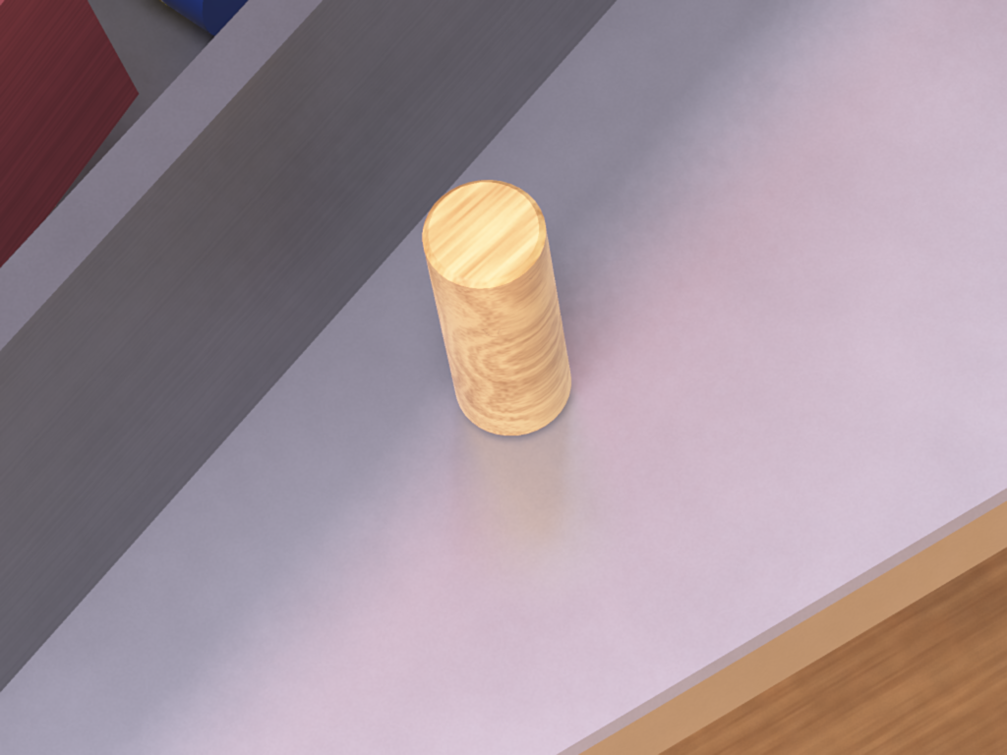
### Tell me how far into the scene pixel 487,734 sits, measured from the camera. No need to be exact. Reply in plain English.
Depth: 1.04m.

### Tell me how far into the scene the cylinder @ 498,306 sits, measured from the camera. No need to be exact. Reply in plain English.
Depth: 1.01m.

### Tell me how far into the scene pixel 223,401 sits, measured from the camera. No need to be exact. Reply in plain English.
Depth: 1.07m.

### Tell me how far into the scene pixel 848,194 sits, measured from the camera. No need to be exact. Reply in plain English.
Depth: 1.09m.

### Tell me how far into the scene pixel 156,0 sits, measured from the camera. No need to be exact. Reply in plain English.
Depth: 1.13m.

### Tell me how far into the scene pixel 126,32 sits, measured from the camera. No need to be exact. Reply in plain English.
Depth: 1.13m.

### Guess how far pixel 818,580 is from the lens. No need to be exact. Reply in plain English.
I'd say 1.05m.

### Any idea how far pixel 126,32 is from the cylinder @ 498,306? No need to be exact. Reply in plain English.
Approximately 0.17m.

